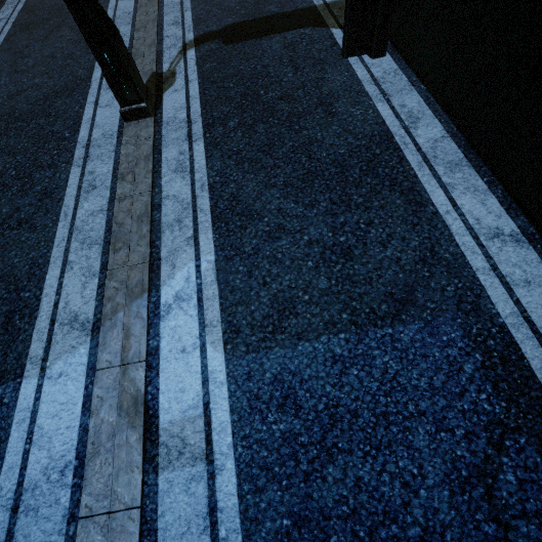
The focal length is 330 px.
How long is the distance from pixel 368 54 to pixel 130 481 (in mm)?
7125

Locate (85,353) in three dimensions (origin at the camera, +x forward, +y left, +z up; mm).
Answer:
(3652, 2079, -920)

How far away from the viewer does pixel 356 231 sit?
4.04 metres

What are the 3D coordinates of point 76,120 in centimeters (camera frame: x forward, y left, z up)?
(585, 365, 283)

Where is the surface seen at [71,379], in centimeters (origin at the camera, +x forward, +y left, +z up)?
(351, 215, -116)

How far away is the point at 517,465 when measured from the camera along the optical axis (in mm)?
2803

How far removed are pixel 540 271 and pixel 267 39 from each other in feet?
20.8

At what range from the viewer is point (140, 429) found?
3.17 meters

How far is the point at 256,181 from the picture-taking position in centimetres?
461

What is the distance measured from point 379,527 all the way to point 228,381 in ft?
5.47

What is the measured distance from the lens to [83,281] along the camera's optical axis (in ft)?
13.4

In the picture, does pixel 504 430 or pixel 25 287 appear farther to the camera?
pixel 25 287

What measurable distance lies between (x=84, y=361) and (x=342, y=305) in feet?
9.52

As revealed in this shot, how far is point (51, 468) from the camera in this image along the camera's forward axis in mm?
3110

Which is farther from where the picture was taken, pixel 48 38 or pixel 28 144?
pixel 48 38

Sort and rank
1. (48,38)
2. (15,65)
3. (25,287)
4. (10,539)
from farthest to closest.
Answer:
(48,38) > (15,65) > (25,287) > (10,539)

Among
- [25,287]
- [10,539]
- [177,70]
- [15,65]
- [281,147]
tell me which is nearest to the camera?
[10,539]

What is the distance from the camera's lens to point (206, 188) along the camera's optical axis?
183 inches

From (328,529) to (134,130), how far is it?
5.95 meters

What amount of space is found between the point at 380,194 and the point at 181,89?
4301 millimetres

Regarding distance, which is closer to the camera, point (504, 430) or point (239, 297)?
point (504, 430)

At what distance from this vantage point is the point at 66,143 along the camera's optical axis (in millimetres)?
5532

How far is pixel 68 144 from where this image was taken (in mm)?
5512
